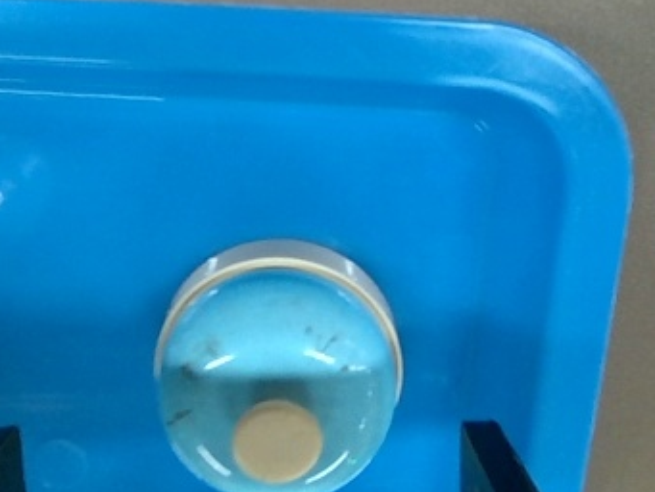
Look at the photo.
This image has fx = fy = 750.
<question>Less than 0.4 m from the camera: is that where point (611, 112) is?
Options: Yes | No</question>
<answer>Yes</answer>
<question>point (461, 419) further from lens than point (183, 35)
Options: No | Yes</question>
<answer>Yes</answer>
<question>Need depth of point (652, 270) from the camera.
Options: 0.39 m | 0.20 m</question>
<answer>0.20 m</answer>
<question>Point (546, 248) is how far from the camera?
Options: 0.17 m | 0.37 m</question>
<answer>0.17 m</answer>
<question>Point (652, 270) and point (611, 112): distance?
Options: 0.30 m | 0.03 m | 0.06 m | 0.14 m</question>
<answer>0.06 m</answer>
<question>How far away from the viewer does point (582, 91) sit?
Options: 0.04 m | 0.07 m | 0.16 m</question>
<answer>0.16 m</answer>
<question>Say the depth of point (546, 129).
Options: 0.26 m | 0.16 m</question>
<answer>0.16 m</answer>
